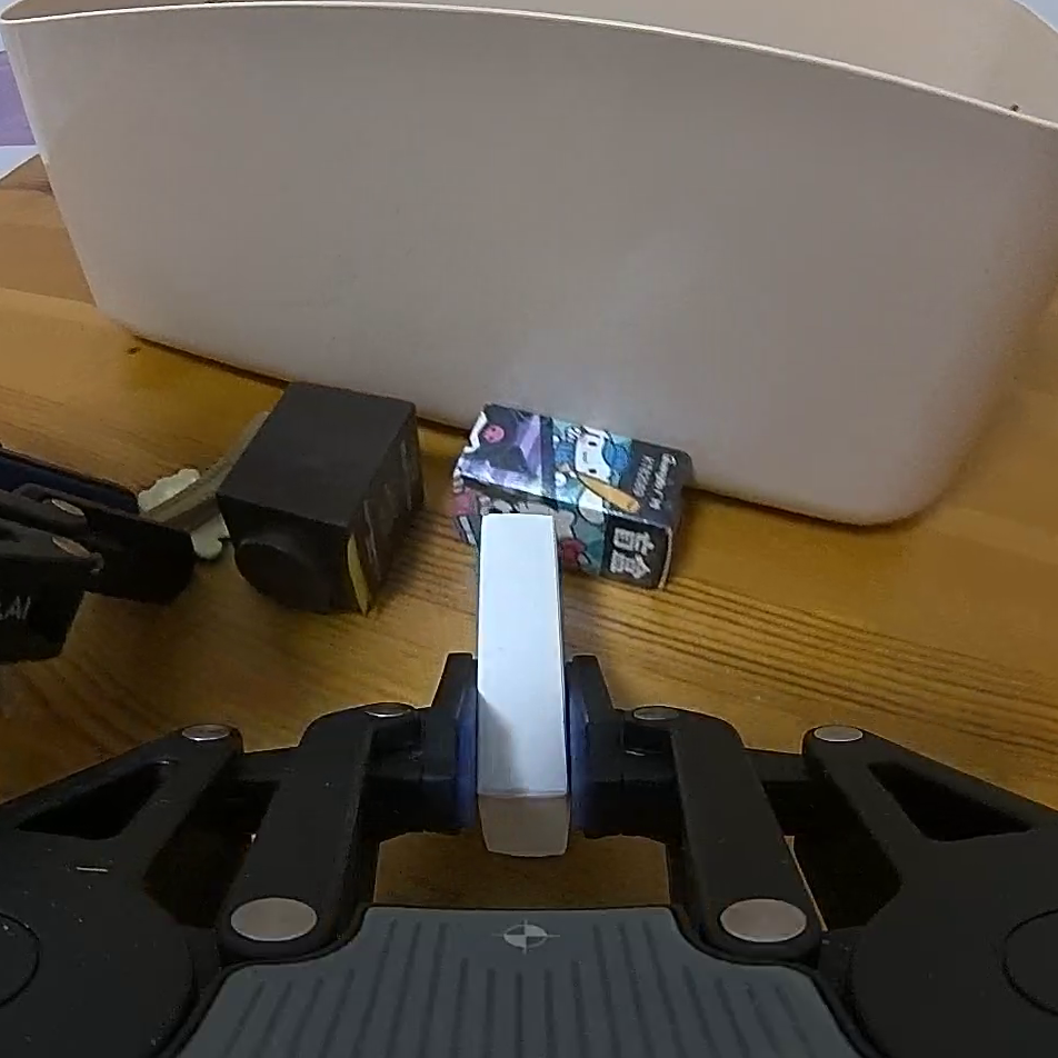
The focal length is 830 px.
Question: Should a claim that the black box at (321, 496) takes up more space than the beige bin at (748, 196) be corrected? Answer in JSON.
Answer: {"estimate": "yes"}

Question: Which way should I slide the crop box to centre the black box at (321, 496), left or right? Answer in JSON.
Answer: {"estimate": "left"}

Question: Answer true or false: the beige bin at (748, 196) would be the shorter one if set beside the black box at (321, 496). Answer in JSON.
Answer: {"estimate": "false"}

